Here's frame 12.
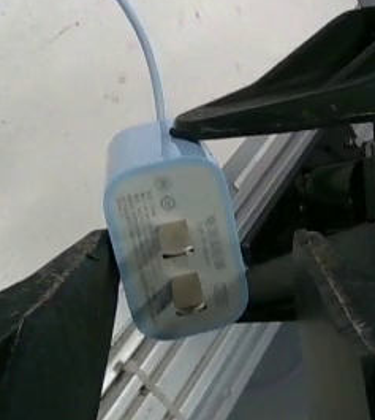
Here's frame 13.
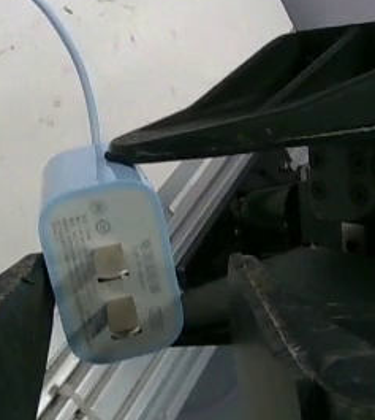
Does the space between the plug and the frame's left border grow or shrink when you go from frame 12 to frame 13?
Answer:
shrink
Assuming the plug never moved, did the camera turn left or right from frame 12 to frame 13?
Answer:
right
